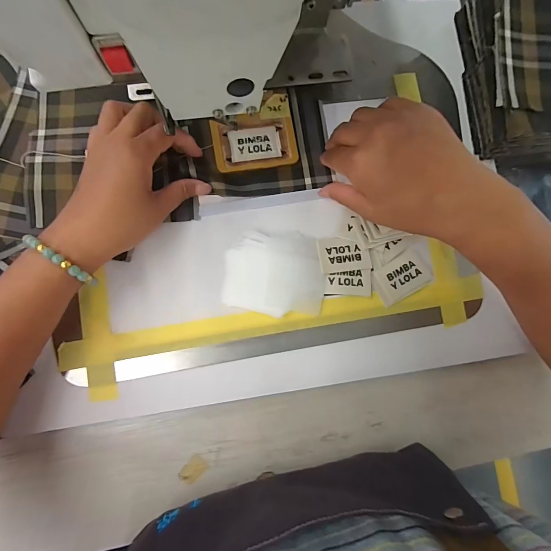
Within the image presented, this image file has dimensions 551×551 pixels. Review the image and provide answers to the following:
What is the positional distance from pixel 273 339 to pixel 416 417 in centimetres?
16.9

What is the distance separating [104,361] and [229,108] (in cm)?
23.5

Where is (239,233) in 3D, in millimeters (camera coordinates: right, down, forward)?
(-34, -39, 301)

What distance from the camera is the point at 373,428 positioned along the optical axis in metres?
0.311

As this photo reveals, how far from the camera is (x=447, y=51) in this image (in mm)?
346

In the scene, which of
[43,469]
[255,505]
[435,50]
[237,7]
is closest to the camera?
[237,7]

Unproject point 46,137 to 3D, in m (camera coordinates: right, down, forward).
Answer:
(-0.215, -0.130, 0.299)

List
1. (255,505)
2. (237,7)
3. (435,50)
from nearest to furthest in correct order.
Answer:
1. (237,7)
2. (255,505)
3. (435,50)

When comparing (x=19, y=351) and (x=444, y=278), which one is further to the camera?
(x=444, y=278)

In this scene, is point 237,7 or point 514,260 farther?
point 514,260

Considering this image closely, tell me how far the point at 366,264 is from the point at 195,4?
0.762ft

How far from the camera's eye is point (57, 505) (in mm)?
287

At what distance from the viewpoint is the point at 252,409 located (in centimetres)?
30.6

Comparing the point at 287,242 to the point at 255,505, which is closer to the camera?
the point at 255,505

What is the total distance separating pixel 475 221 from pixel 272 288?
16.7cm

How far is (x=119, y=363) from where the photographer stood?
0.283 m

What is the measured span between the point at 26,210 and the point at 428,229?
343mm

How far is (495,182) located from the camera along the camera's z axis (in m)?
0.210

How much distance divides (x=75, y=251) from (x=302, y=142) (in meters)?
0.228

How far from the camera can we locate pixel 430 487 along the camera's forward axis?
0.226 m

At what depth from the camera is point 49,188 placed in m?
0.291

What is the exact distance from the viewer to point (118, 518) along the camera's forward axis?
0.930 ft

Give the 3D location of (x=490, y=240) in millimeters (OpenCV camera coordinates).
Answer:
(148, -24, 218)
